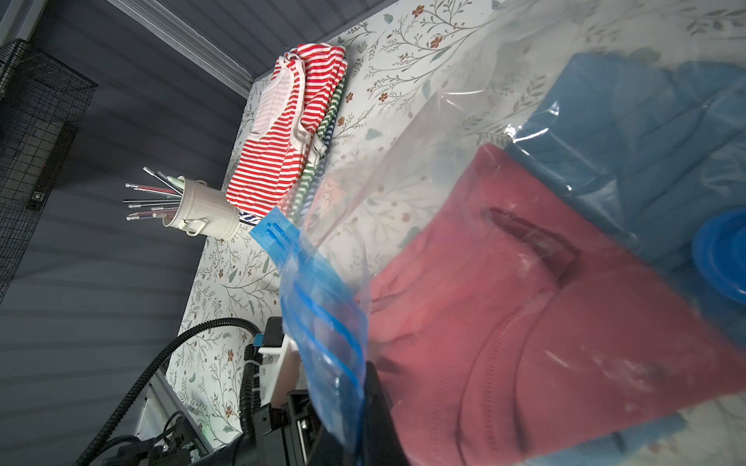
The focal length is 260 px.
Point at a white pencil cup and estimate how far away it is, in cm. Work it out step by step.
Position in the image: (206, 214)
Endpoints: (196, 235), (214, 189)
Apparent span = √((214 - 196)² + (235 - 189)²) = 49 px
Actual span ≈ 8.9 cm
Distance = focal length × actual span / apparent span = 260 × 8.9 / 49 = 47.2 cm
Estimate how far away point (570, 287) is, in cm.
16.9
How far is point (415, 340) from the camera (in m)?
0.224
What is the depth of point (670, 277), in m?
0.154
